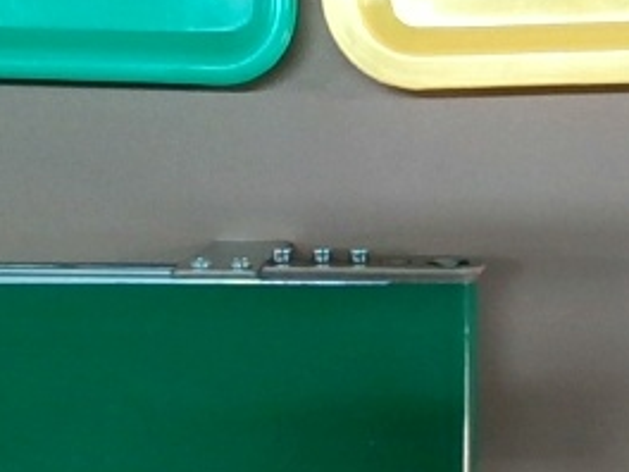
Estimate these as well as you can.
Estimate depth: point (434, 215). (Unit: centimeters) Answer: 40.1 centimeters or so.
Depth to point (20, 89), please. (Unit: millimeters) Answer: Roughly 425 millimeters.
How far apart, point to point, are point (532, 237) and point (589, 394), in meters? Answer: 0.077 meters
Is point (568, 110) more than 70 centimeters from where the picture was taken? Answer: No
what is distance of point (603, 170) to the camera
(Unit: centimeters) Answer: Around 38.3 centimeters.
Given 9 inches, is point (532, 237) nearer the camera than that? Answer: No
